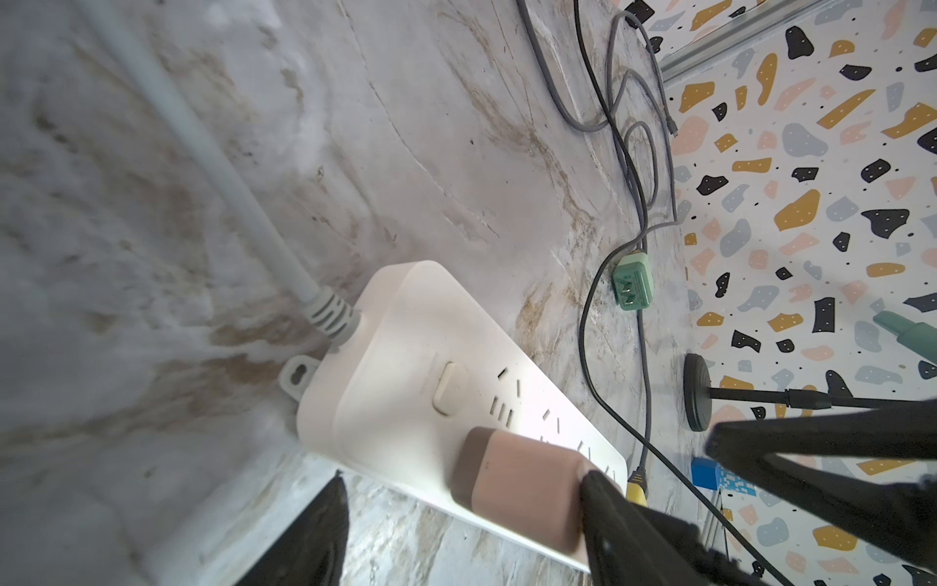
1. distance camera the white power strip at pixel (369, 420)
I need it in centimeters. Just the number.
9.4
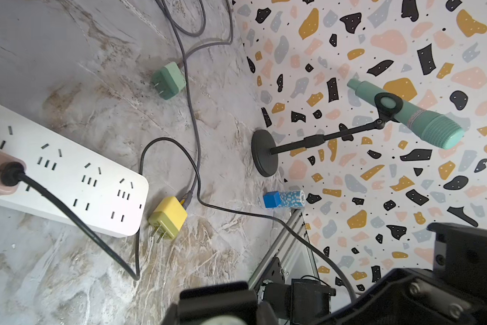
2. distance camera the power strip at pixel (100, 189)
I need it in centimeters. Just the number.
27.6
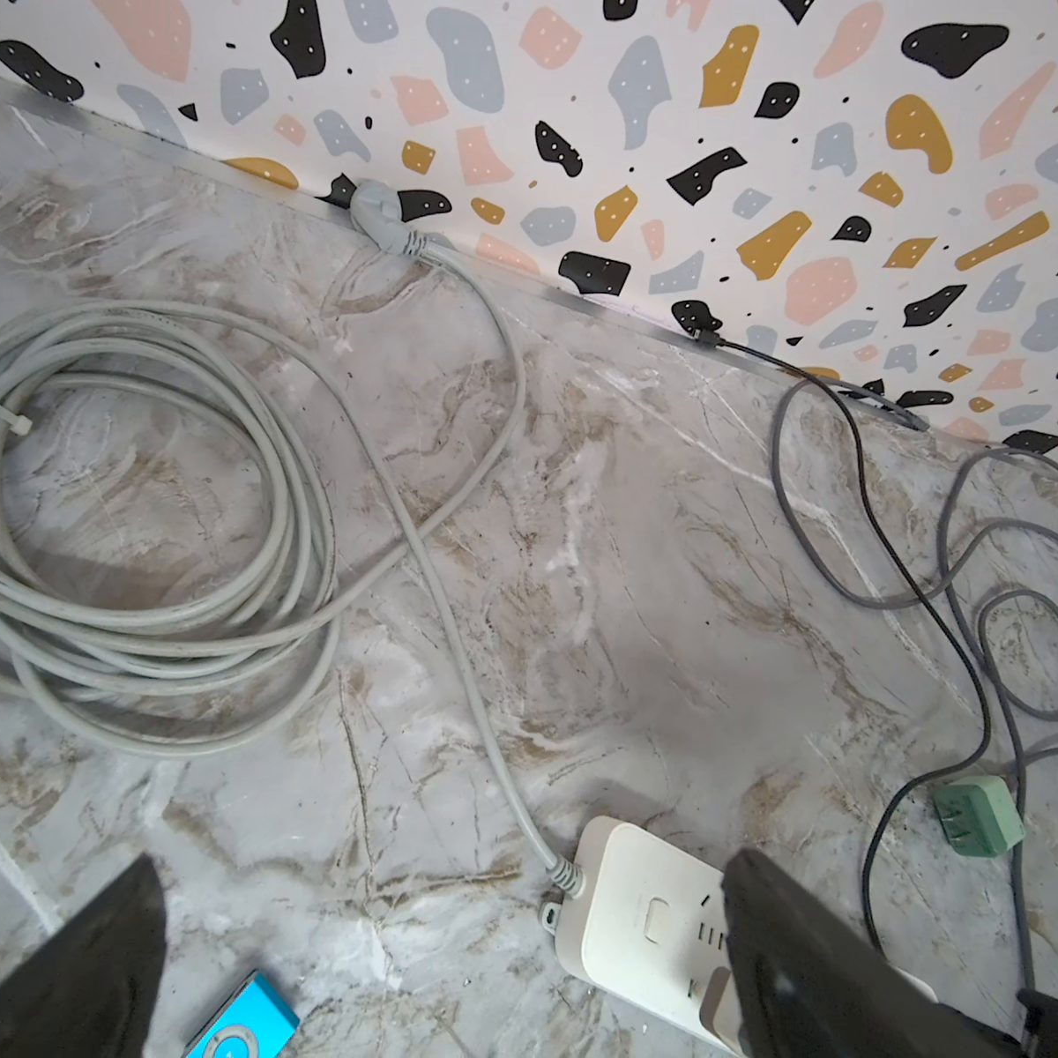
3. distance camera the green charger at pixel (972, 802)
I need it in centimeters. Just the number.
39.7
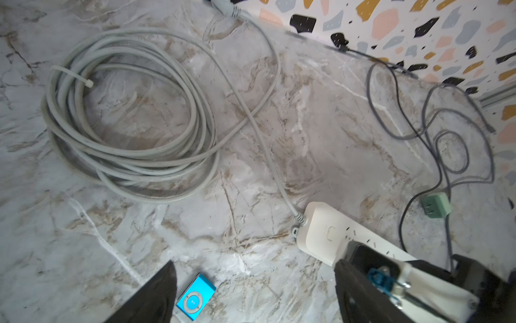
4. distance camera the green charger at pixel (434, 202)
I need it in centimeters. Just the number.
36.7
